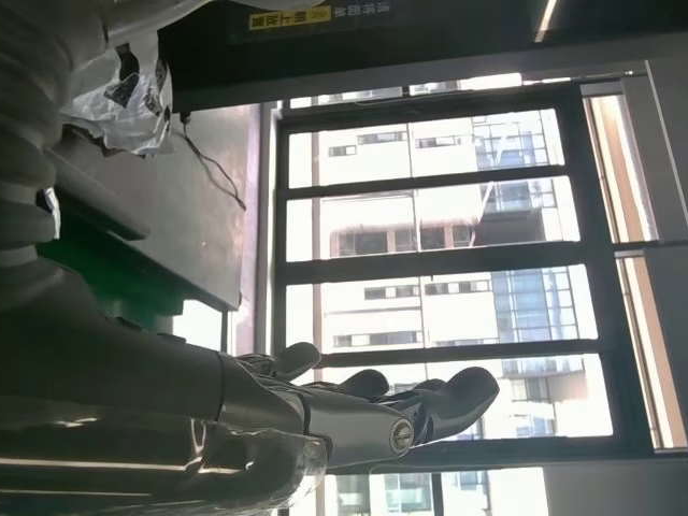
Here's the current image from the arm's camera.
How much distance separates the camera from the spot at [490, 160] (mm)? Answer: 3025
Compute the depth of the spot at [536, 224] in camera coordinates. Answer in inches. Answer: 112.3
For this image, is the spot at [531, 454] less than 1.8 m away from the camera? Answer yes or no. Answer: No.
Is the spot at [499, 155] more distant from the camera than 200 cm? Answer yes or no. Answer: Yes.
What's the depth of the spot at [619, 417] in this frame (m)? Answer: 2.439
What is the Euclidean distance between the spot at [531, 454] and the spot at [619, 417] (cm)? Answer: 53.3
